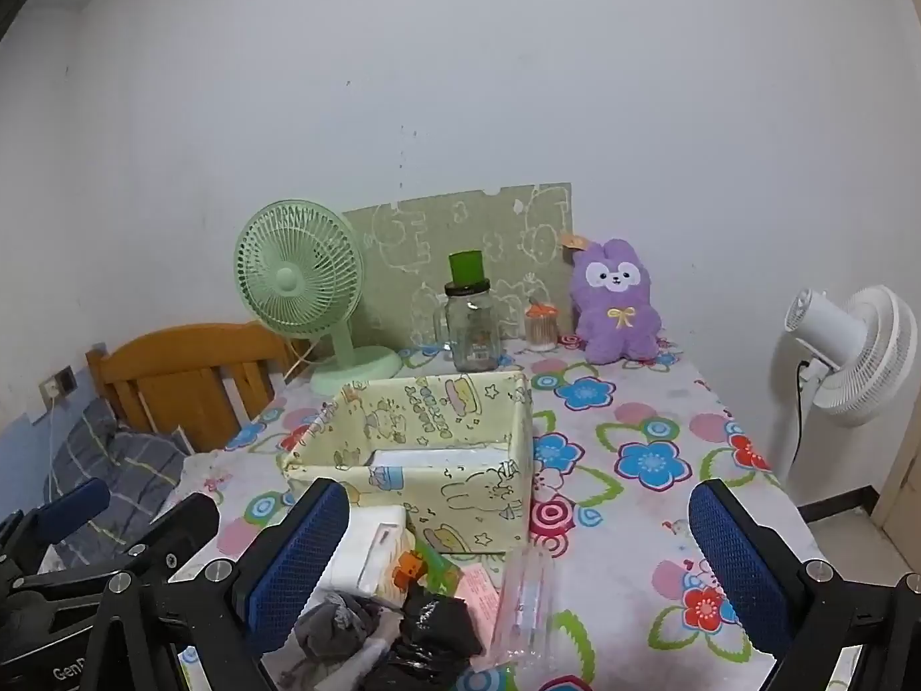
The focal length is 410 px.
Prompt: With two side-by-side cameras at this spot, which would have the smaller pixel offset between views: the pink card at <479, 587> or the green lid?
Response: The green lid

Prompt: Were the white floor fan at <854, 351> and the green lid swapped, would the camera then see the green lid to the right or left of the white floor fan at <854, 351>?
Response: Right

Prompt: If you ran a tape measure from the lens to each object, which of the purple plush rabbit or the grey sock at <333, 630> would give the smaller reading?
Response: The grey sock

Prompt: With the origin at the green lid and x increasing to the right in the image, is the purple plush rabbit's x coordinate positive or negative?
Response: Positive

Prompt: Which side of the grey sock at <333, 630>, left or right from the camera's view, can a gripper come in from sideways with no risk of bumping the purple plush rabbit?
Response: Left

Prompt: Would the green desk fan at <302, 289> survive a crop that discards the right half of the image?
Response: Yes

